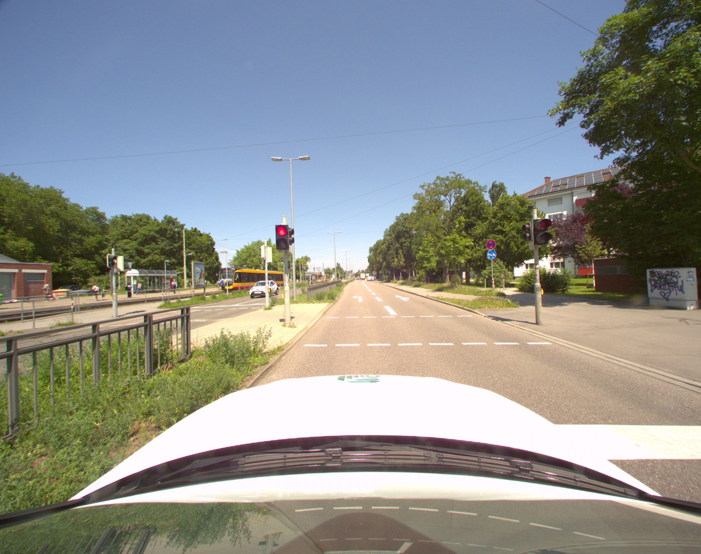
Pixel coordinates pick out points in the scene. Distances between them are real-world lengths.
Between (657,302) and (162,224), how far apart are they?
6621 cm

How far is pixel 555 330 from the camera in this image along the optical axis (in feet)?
22.1

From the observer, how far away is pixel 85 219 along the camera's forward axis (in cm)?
6307

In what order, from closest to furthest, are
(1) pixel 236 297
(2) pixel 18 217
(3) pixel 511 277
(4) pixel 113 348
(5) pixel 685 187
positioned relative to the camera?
(4) pixel 113 348 < (5) pixel 685 187 < (1) pixel 236 297 < (3) pixel 511 277 < (2) pixel 18 217

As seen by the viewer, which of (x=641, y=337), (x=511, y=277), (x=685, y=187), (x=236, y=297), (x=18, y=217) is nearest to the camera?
(x=641, y=337)

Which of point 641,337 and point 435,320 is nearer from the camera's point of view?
point 641,337

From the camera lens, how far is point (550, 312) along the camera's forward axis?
30.1 feet

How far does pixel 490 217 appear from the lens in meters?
34.7

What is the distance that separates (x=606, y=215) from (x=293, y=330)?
47.6 feet

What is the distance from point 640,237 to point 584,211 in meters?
2.33

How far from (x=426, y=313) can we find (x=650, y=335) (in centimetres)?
598

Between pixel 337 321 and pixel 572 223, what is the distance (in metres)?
30.2

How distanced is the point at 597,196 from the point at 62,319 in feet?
80.6

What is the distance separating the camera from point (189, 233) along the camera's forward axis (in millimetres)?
65294

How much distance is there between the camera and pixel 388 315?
33.1ft

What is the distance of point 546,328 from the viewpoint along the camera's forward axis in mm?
7086

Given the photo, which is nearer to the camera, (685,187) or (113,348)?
(113,348)

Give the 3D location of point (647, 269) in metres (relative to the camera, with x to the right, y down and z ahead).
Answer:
(12.89, -0.28, 11.58)

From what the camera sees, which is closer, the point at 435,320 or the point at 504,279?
the point at 435,320

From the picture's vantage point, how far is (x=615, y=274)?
16770 millimetres

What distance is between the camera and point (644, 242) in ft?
35.9

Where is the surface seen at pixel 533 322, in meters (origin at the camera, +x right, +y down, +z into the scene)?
(5.34, 1.39, 7.86)

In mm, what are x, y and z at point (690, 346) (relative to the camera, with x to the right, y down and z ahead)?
(6313, 1320, 4943)
